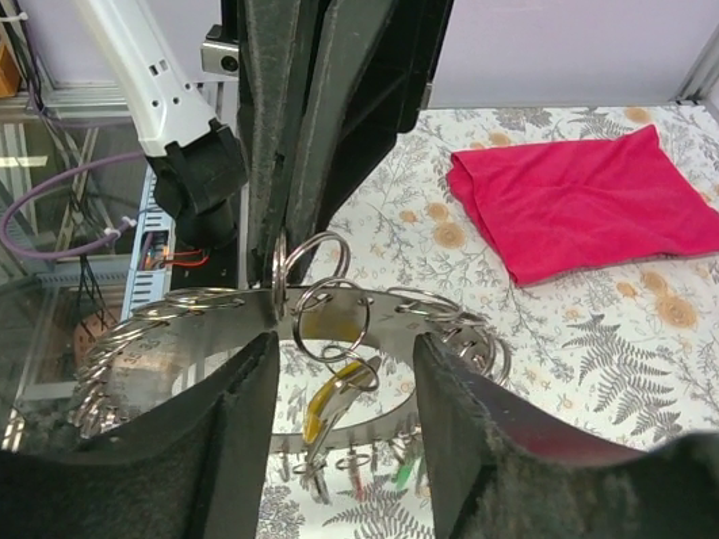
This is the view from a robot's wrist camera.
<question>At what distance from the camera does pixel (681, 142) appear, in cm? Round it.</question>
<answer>approx. 78cm</answer>
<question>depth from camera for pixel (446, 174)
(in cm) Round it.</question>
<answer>approx. 70cm</answer>
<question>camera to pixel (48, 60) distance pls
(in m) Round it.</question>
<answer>approx. 0.73m</answer>
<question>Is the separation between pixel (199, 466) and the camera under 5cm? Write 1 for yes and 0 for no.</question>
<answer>0</answer>
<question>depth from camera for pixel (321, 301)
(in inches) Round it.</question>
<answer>approx. 5in</answer>
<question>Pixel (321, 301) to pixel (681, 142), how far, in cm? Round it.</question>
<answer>approx. 82cm</answer>
